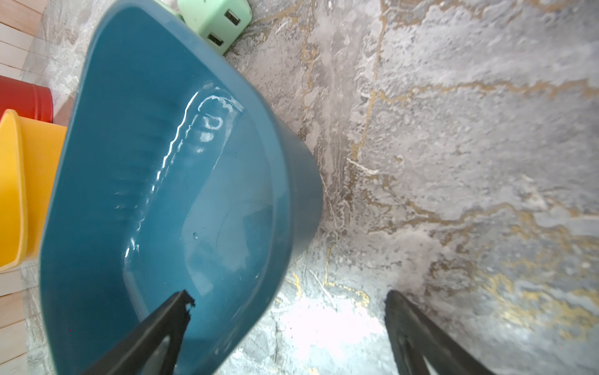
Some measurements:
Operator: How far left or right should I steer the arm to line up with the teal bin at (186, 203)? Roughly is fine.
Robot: Best guess: 9 centimeters to the left.
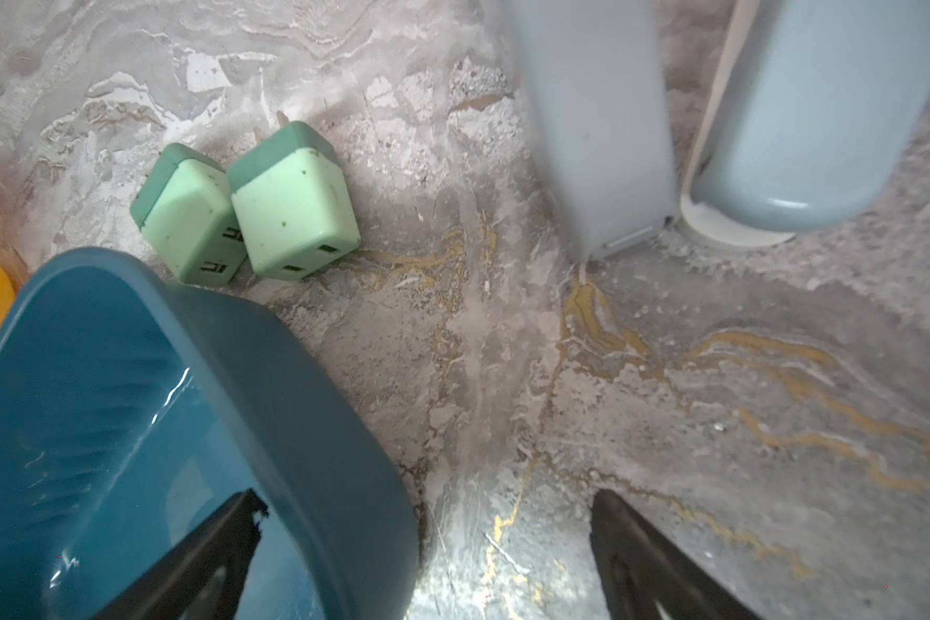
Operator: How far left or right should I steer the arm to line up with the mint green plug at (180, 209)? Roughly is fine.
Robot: Best guess: 11 centimeters to the left.
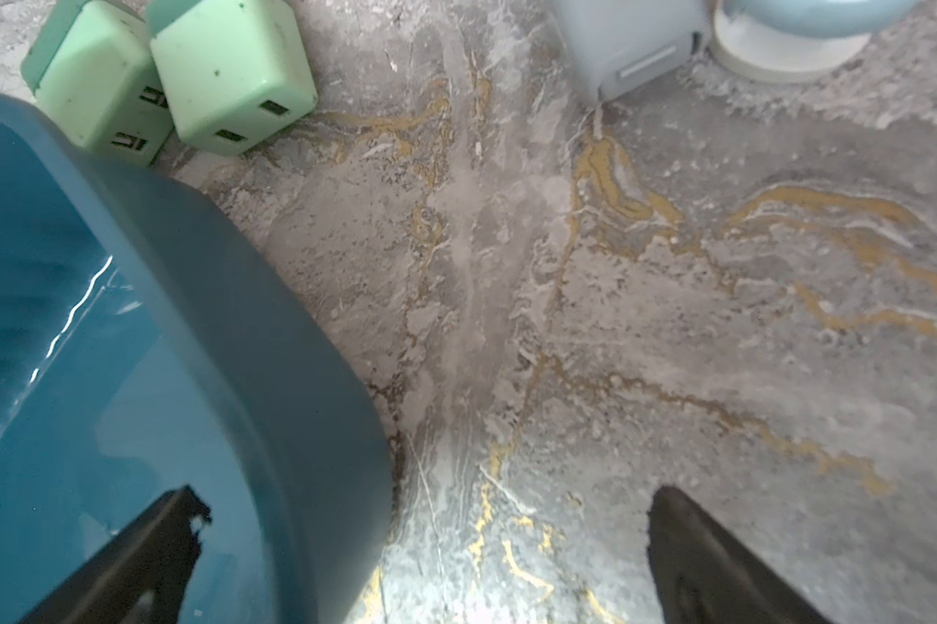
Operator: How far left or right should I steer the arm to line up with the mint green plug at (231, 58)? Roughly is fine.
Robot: Best guess: 6 centimeters to the left.
